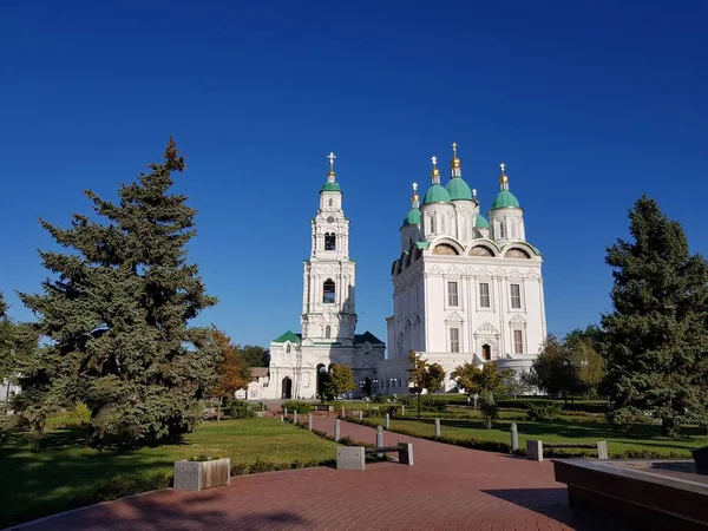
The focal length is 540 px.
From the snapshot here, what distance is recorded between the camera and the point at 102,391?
14.9 meters

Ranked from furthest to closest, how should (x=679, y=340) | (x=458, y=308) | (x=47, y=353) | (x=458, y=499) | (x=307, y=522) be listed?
1. (x=458, y=308)
2. (x=679, y=340)
3. (x=47, y=353)
4. (x=458, y=499)
5. (x=307, y=522)

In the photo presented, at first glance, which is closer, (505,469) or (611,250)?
(505,469)

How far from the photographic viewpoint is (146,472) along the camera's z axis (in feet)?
37.7

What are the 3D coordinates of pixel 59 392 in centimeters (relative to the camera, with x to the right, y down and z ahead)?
(-823, 355, 1502)

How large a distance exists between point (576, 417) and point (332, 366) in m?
26.4

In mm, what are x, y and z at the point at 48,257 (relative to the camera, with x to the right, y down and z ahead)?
(-9195, -231, 16188)

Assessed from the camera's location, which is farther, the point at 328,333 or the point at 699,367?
the point at 328,333

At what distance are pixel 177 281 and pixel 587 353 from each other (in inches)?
1208

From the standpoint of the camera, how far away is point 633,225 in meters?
21.3

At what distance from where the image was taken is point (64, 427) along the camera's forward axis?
24.2 metres

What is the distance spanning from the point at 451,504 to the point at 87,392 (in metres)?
10.9

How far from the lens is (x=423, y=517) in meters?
8.13

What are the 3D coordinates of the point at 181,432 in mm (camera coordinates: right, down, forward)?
(-5644, 5451, 17531)

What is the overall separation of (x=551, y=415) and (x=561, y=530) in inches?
911

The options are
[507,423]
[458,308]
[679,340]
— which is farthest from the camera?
[458,308]

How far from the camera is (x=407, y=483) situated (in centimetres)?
1116

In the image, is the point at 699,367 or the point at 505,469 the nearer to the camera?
the point at 505,469

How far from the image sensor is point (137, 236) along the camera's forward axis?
57.1ft

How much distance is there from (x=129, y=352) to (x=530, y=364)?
38354mm

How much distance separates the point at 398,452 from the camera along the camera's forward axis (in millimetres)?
15523

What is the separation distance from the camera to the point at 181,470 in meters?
10.2

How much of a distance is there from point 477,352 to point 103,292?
44474 mm
